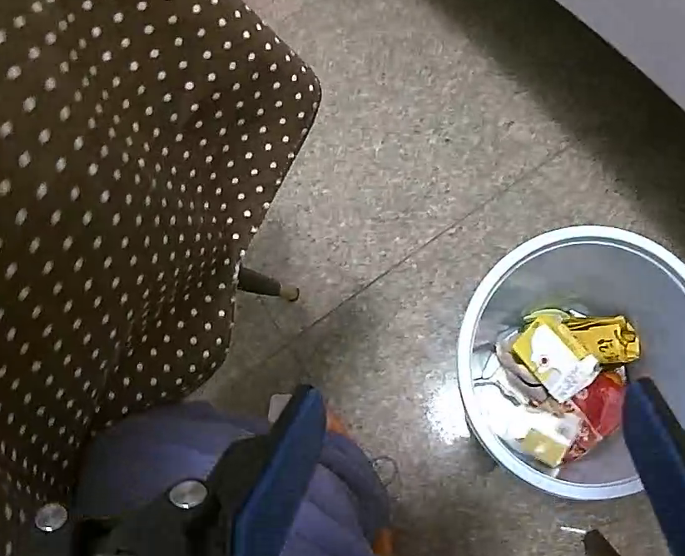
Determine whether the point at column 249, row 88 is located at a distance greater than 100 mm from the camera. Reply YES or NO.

YES

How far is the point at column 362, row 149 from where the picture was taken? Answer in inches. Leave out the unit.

32.0

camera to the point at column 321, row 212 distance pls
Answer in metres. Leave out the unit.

0.791

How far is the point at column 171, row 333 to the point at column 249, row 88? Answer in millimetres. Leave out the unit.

136

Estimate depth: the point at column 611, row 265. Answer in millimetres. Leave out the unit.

458

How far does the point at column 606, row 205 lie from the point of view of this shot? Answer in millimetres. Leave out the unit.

687

